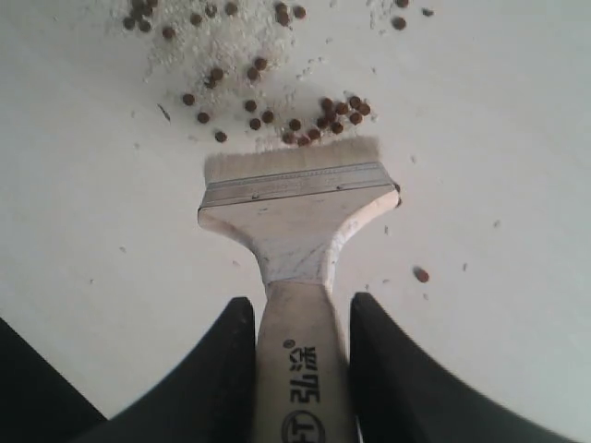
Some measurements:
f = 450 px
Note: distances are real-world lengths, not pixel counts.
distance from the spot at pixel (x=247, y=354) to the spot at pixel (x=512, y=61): 0.262 m
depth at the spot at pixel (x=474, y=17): 0.284 m
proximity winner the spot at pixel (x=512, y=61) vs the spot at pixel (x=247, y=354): The spot at pixel (x=247, y=354)
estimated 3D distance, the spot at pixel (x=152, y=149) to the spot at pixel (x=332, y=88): 0.138 m
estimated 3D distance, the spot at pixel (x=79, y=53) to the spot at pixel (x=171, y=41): 0.074 m
